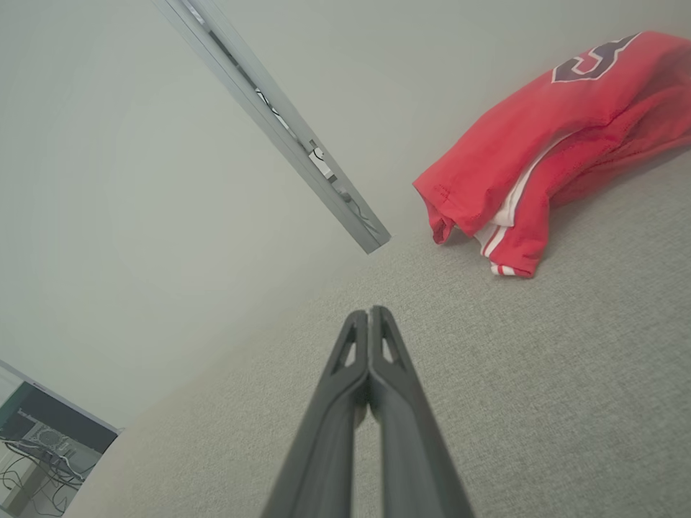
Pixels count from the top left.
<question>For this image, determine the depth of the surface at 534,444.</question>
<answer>16.9 cm</answer>
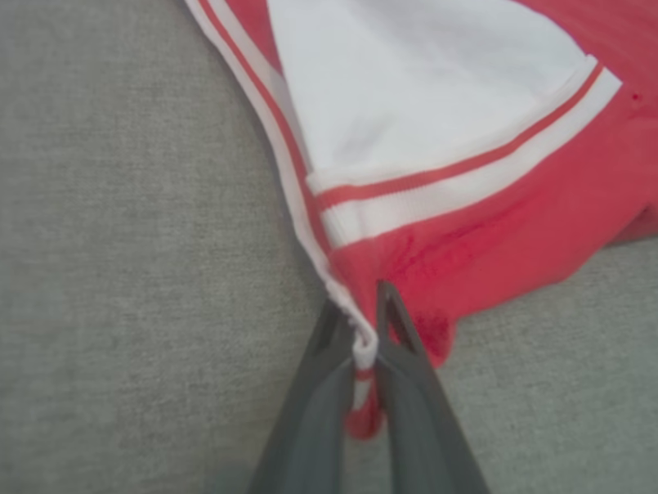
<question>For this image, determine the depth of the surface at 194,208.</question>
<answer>11.6 cm</answer>
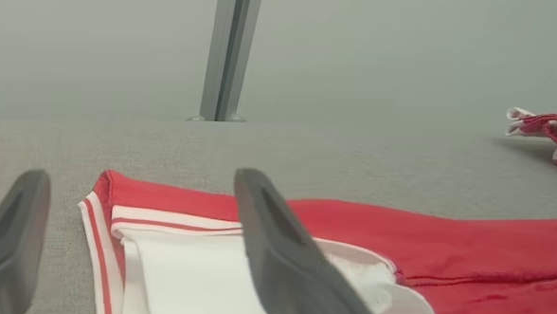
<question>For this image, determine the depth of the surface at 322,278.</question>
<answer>8.2 cm</answer>
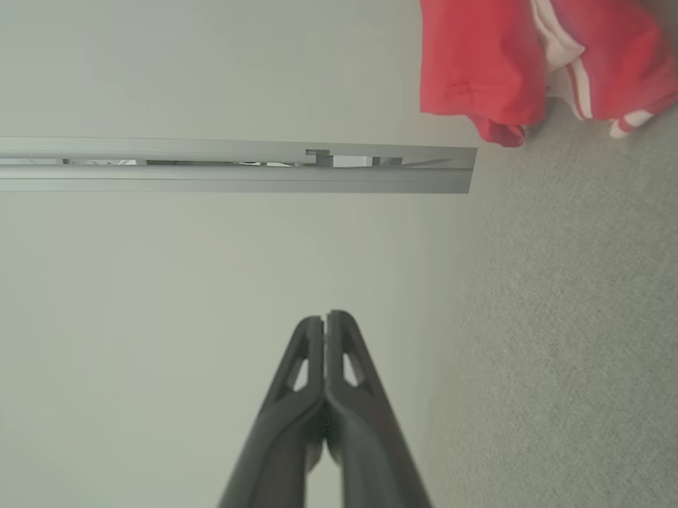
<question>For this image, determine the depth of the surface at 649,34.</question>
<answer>16.5 cm</answer>
